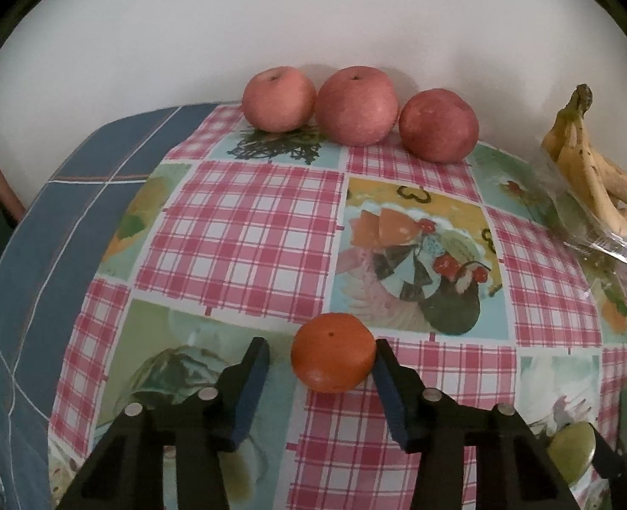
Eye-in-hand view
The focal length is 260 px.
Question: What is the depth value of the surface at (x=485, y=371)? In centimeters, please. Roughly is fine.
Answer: I'd say 11 centimeters.

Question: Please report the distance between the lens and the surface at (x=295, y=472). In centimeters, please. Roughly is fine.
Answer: Depth: 9 centimeters.

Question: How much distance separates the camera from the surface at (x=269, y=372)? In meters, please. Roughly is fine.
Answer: 0.12 meters or so.

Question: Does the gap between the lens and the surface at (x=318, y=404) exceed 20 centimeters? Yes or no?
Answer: No.

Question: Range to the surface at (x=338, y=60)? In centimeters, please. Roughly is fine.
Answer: About 24 centimeters.

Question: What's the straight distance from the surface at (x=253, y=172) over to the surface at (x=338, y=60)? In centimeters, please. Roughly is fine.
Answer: It's about 18 centimeters.

